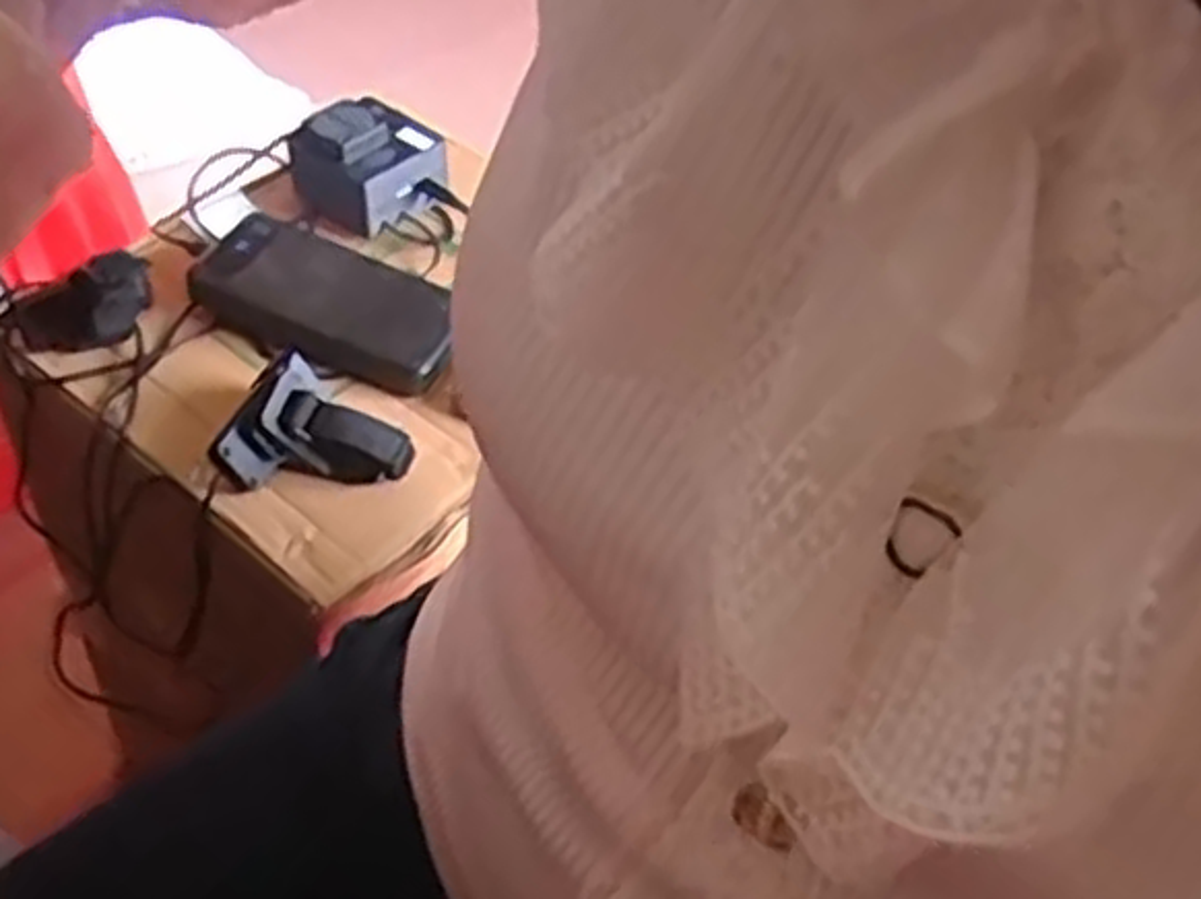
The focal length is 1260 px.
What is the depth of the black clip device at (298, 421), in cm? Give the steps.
Opposite edges: (262, 371), (404, 476)
Physical size ≈ 9.2 cm
Size in pixels = sqrt((404 - 262)^2 + (476 - 371)^2) = 177 px
Distance from the camera = focal length * physical size / size in pixels = 1260 * 9.2 / 177 = 65.5 cm
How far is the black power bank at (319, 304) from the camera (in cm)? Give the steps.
Opposite edges: (202, 255), (448, 359)
Physical size ≈ 15.7 cm
Size in pixels = sqrt((448 - 202)^2 + (359 - 255)^2) = 267 px
Distance from the camera = focal length * physical size / size in pixels = 1260 * 15.7 / 267 = 74.1 cm
